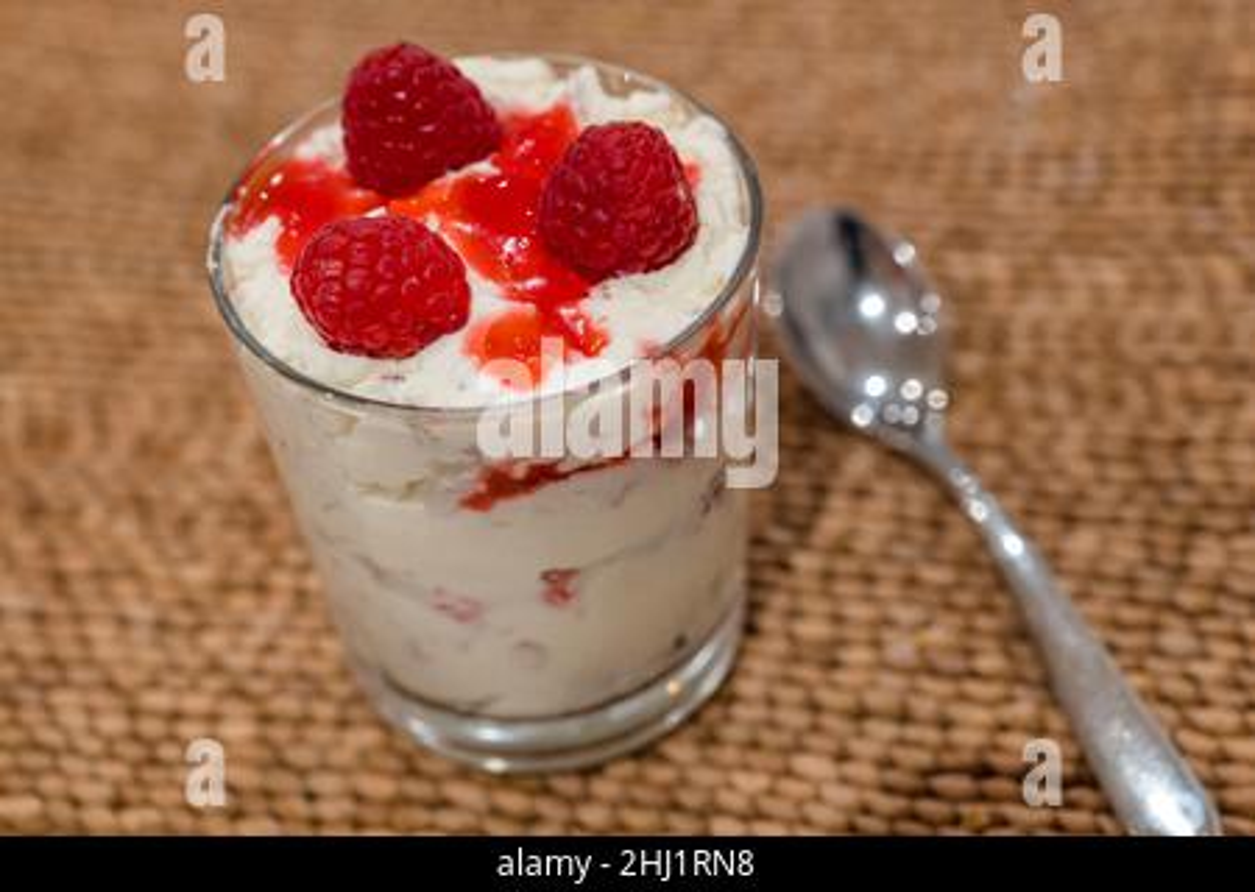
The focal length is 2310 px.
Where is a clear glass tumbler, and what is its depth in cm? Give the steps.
Position in the image: (517, 544)
Edge pixels: (210, 243), (690, 712)
Apparent span = √((690 − 210)² + (712 − 243)²) = 671 px
Real span ≈ 9.1 cm
Depth = focal length × real span / apparent span = 2310 × 9.1 / 671 = 31.3 cm
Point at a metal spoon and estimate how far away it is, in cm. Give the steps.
Position in the image: (902, 405)
Edge pixels: (801, 221), (1186, 834)
Apparent span = √((1186 − 801)² + (834 − 221)²) = 724 px
Real span ≈ 11.9 cm
Depth = focal length × real span / apparent span = 2310 × 11.9 / 724 = 38.0 cm
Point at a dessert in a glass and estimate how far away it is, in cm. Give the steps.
Position in the image: (500, 319)
Edge pixels: (450, 62), (561, 765)
Apparent span = √((561 − 450)² + (765 − 62)²) = 712 px
Real span ≈ 9.4 cm
Depth = focal length × real span / apparent span = 2310 × 9.4 / 712 = 30.5 cm
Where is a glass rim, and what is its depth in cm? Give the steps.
Position in the image: (531, 400)
Edge pixels: (218, 310), (759, 199)
Apparent span = √((759 − 218)² + (310 − 199)²) = 552 px
Real span ≈ 7.1 cm
Depth = focal length × real span / apparent span = 2310 × 7.1 / 552 = 29.7 cm
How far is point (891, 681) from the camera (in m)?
0.34
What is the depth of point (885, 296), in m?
0.39
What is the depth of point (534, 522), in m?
0.30
